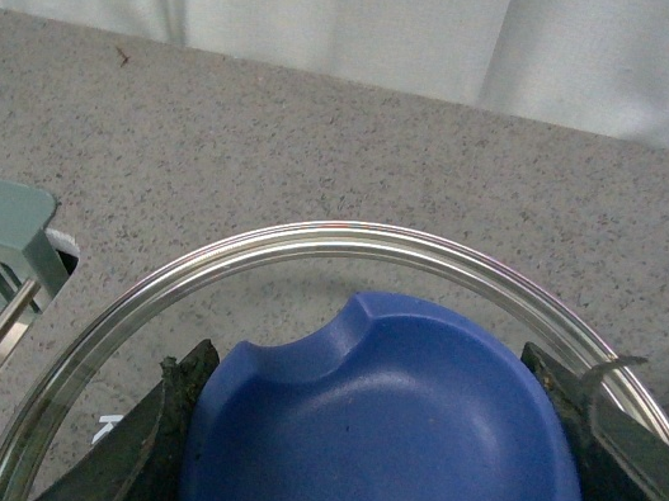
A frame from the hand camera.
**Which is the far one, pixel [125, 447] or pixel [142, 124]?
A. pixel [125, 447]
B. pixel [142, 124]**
B

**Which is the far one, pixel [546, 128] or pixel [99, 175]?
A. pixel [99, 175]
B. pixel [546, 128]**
B

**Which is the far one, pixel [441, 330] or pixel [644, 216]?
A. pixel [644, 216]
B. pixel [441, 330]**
A

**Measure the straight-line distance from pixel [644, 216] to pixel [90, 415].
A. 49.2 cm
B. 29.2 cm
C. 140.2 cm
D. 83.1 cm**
B

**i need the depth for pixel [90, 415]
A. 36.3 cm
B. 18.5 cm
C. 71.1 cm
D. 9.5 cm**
B

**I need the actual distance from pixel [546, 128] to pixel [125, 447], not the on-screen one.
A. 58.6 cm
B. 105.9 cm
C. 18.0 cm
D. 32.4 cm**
D

